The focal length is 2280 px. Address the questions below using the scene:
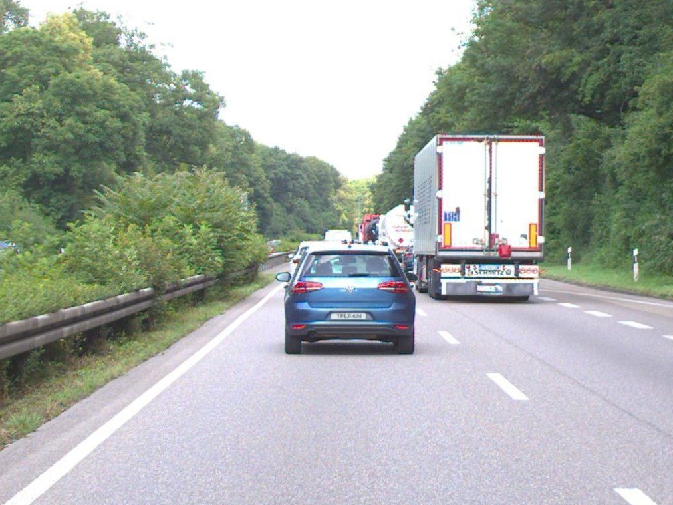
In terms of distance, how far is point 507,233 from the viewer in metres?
53.4

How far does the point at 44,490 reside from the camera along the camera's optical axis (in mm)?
13610

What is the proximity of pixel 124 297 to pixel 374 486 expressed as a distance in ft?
47.7

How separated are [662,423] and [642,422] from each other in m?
0.20

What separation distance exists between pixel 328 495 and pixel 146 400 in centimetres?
749

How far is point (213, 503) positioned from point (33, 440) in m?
4.38

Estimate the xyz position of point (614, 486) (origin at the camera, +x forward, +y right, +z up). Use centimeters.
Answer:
(1396, 170, -142)

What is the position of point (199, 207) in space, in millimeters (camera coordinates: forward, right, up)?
(51841, -3109, 1028)

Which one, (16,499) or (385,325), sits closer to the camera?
(16,499)

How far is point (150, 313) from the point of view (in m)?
33.2

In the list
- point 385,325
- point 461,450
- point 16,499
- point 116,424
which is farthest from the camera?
point 385,325

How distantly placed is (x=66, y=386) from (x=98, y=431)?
418 centimetres

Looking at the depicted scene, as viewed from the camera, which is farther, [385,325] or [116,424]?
[385,325]

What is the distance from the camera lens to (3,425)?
57.6ft

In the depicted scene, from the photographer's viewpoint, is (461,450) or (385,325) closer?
(461,450)

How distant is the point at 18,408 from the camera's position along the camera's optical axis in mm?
18576

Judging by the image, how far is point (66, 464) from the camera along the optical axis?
49.1ft

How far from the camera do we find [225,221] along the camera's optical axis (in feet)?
165

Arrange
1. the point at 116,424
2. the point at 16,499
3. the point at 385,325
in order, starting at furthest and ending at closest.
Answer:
1. the point at 385,325
2. the point at 116,424
3. the point at 16,499

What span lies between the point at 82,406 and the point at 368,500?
23.7ft

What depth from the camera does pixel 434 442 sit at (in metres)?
16.8

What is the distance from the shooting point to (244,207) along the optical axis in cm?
5296

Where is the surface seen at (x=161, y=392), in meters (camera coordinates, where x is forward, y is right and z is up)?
(21.72, -1.67, -1.33)
